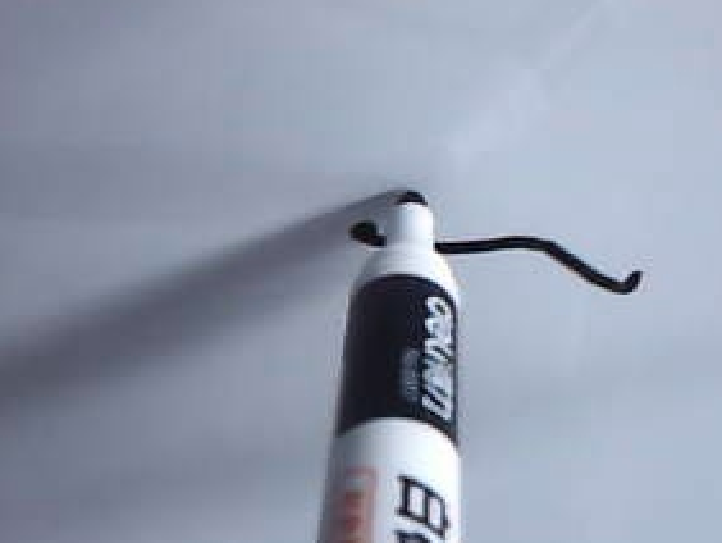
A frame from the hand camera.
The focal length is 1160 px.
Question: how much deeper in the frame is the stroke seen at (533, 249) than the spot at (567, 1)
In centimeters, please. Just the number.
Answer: 2.6

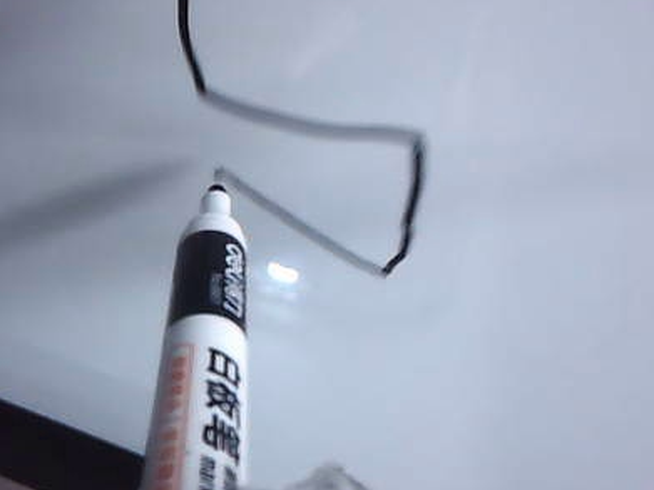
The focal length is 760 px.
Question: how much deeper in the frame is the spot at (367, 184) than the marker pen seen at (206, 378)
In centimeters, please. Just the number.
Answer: 8.5

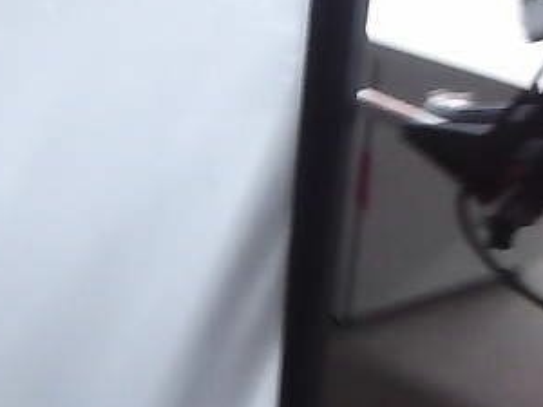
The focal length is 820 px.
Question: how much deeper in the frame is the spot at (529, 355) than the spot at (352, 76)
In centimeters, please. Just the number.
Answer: 125.0

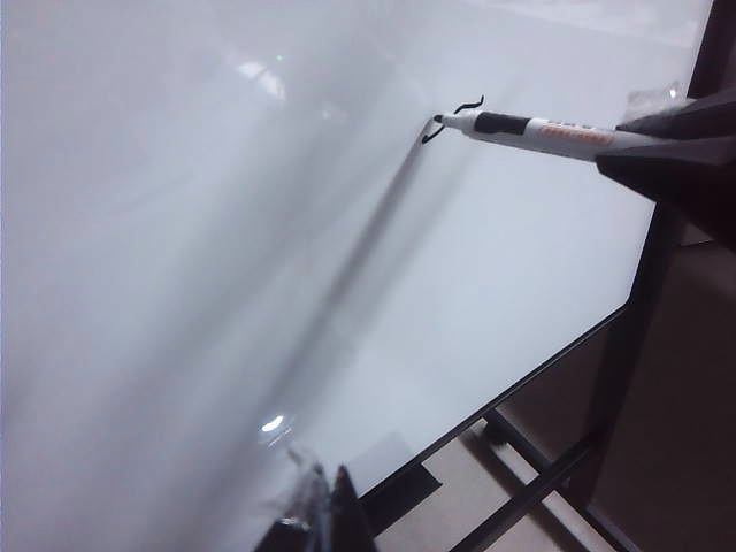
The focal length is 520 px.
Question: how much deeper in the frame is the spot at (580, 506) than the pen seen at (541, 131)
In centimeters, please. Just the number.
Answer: 78.7

